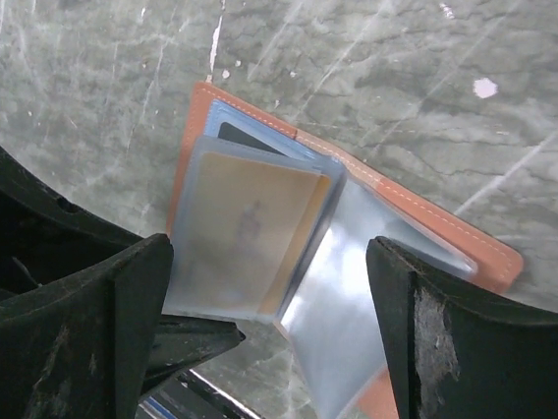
breadth of the gold card ... 5.4 centimeters
spatial distance the gold card at <252, 210> to the card holder at <471, 255> ... 9.0 centimeters
